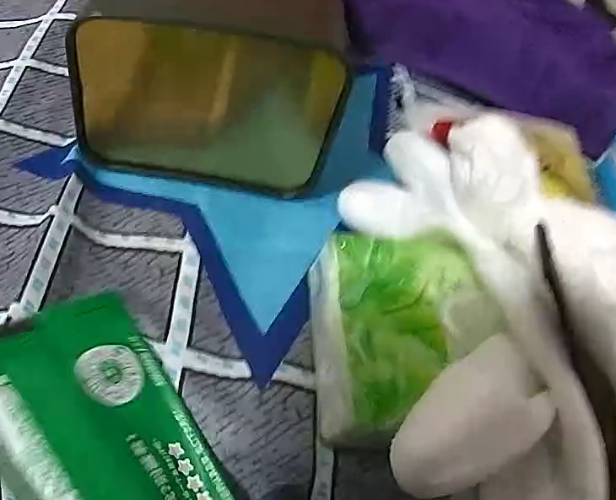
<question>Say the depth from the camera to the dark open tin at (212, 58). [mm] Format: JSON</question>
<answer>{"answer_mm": 135}</answer>
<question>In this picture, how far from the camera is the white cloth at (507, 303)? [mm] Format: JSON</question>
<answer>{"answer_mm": 113}</answer>
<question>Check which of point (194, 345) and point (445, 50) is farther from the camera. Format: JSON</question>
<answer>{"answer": "point (445, 50)"}</answer>
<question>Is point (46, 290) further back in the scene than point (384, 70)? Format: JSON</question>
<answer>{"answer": false}</answer>
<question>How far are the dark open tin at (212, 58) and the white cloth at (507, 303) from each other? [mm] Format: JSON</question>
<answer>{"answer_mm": 96}</answer>
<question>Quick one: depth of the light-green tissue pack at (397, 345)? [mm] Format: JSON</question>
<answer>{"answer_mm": 121}</answer>
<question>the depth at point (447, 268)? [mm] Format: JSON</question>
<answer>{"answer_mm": 127}</answer>
